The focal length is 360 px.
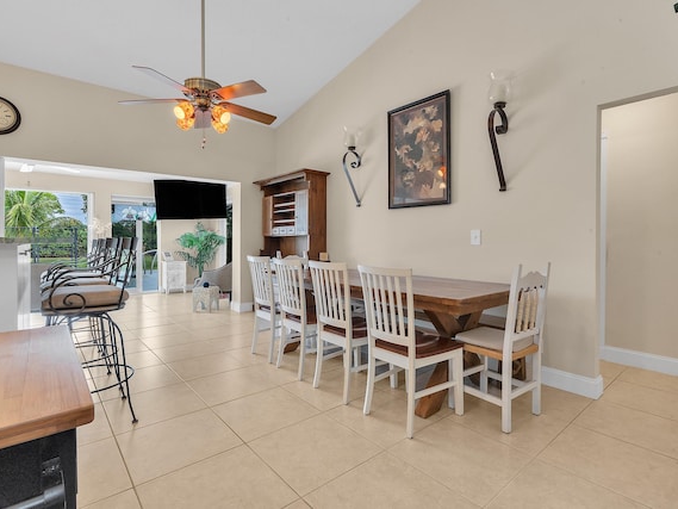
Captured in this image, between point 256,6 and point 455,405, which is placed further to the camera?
point 256,6

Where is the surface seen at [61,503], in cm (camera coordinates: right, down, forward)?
(-42, 38, 54)

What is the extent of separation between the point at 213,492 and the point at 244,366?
1578 millimetres

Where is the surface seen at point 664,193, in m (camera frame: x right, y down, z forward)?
(2.68, -0.50, 2.98)

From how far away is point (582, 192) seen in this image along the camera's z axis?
8.40 feet

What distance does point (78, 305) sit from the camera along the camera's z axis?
218cm

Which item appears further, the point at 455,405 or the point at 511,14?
the point at 511,14

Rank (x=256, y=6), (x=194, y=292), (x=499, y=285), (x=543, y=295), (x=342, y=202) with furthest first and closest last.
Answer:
1. (x=194, y=292)
2. (x=342, y=202)
3. (x=256, y=6)
4. (x=499, y=285)
5. (x=543, y=295)

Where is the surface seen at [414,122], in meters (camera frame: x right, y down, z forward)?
(0.75, -1.32, 3.59)

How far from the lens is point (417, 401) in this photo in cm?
247

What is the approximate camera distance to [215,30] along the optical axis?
352cm

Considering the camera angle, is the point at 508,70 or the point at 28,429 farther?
the point at 508,70

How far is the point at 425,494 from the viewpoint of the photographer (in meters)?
1.60

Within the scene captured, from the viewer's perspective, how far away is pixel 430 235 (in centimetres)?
350

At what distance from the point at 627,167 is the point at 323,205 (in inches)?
124

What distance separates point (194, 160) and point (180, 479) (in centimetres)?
421

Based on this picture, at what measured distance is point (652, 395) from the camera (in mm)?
2582

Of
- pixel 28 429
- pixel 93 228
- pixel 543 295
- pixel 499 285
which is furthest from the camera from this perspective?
pixel 93 228

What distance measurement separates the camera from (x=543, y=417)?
90.2 inches

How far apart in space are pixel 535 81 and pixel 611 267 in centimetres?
181

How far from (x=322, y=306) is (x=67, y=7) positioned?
3.42 meters

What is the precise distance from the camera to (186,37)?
3.59m

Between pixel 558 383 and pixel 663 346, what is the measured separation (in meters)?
1.08
